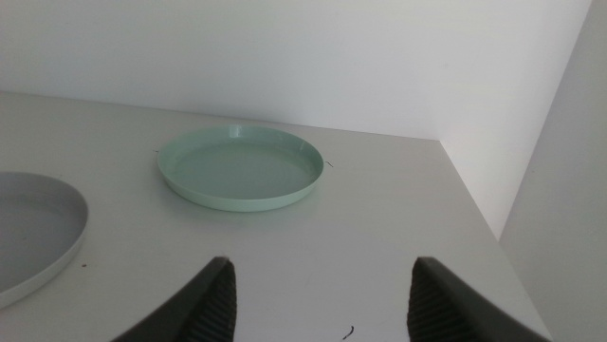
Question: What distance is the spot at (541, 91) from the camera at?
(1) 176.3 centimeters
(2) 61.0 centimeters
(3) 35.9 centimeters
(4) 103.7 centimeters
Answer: (2)

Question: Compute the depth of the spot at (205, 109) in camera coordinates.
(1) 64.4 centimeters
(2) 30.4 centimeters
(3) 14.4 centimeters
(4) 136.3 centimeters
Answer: (1)

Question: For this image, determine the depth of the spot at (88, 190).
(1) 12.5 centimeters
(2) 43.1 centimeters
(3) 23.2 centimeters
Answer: (2)

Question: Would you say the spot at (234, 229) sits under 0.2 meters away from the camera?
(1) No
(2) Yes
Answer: (1)

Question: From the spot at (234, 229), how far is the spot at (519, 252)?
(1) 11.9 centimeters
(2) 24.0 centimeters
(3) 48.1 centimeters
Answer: (3)

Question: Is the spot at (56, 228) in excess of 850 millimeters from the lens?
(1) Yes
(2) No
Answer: (2)

